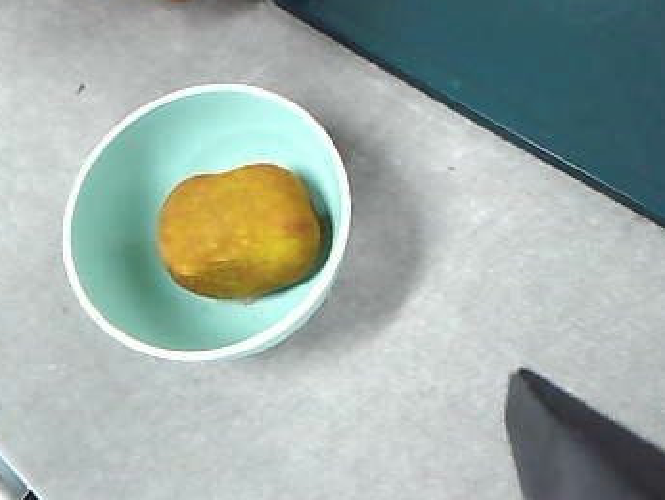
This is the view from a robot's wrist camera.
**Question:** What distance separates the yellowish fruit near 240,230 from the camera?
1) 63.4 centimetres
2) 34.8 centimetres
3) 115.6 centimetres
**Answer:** 2

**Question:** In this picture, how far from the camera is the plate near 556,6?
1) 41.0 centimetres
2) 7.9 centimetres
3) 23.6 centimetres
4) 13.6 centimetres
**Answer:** 1

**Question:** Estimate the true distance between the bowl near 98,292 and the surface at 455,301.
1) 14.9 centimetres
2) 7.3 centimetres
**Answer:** 1

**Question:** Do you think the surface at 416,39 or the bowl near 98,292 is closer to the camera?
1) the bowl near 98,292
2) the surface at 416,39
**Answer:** 1

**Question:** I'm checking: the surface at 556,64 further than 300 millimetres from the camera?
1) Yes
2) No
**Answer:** 1

